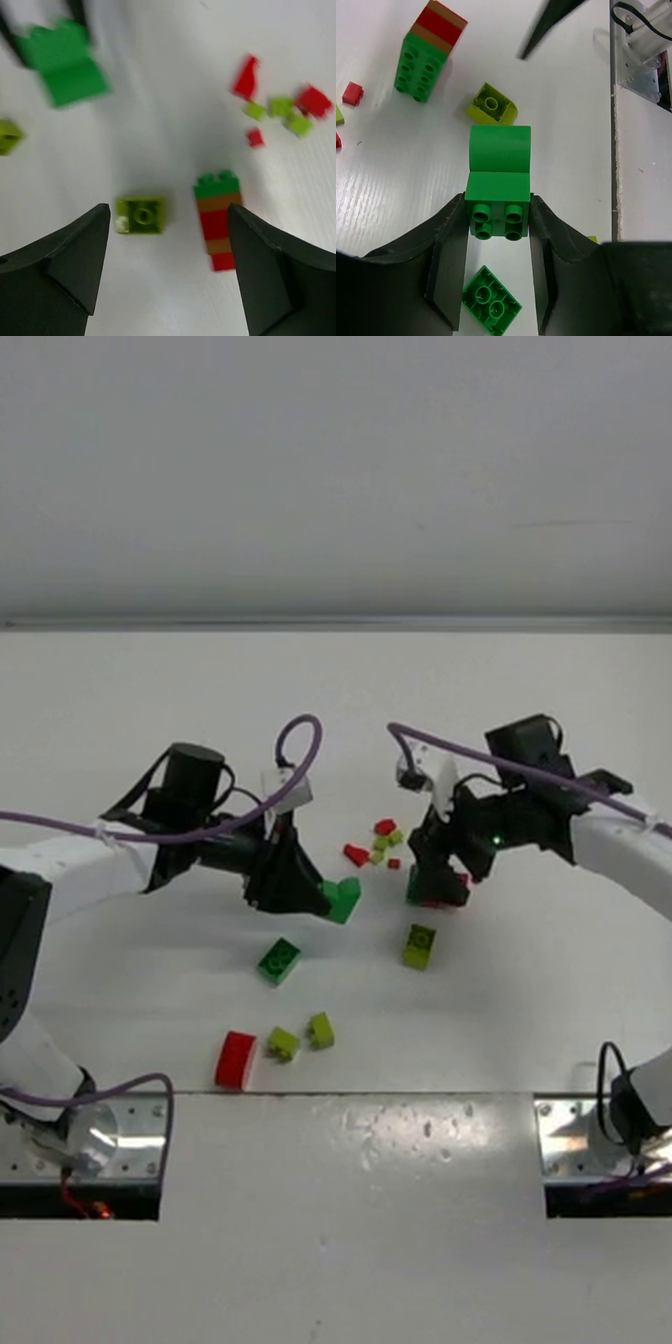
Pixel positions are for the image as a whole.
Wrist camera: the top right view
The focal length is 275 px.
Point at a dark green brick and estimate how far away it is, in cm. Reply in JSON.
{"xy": [498, 157], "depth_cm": 14.0}
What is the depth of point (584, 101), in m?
0.354
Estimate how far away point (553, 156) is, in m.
0.305
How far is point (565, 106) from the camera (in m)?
0.336
